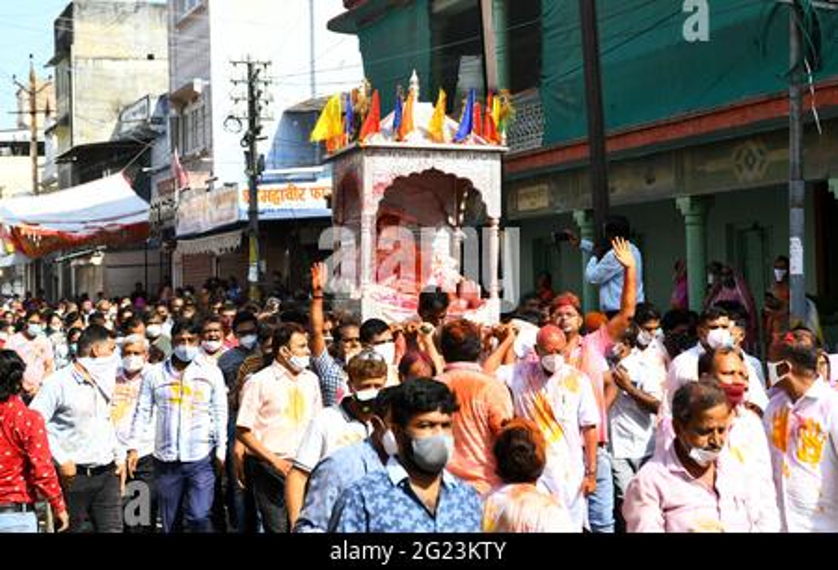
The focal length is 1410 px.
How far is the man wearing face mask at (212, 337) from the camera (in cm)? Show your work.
Edge pixels: (214, 315), (214, 363)
True size ≈ 35.9 cm
Size in pixels = 363 - 315 = 48 px
Distance = focal length · true size / size in pixels = 1410 · 35.9 / 48 = 1054.6 cm
